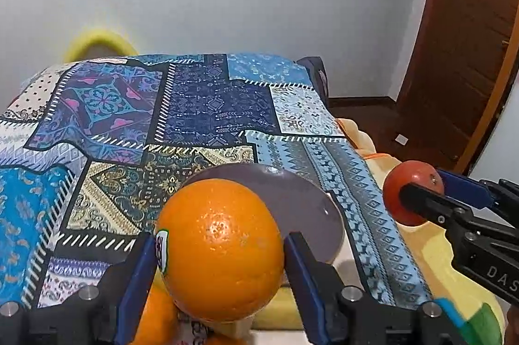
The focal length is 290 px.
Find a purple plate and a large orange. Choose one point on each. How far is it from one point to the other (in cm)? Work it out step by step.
Purple plate: pixel (299, 206), depth ≈ 34.0 cm
Large orange: pixel (220, 245), depth ≈ 10.1 cm
Offset across the image ≈ 9.9 cm
Depth offset = 34.0 - 10.1 = 23.9 cm
Total distance = √(offset across the image² + depth offset²) = √(9.9² + 23.9²) = 25.9 cm
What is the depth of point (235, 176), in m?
0.37
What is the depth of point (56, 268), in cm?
23.5
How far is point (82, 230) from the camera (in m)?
0.28
